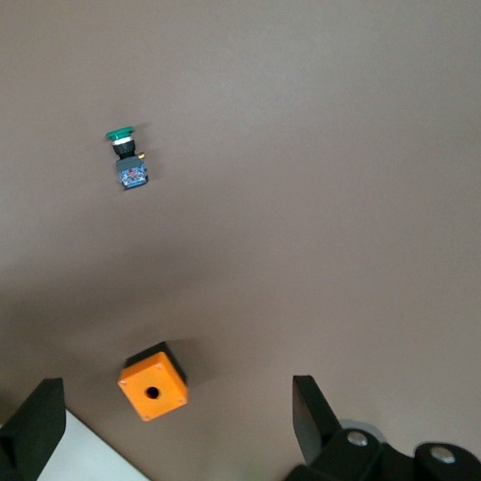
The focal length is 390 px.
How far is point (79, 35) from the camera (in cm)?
49.6
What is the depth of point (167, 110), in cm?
52.1
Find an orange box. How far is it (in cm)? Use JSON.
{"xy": [152, 381], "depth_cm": 55.8}
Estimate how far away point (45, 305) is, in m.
0.59
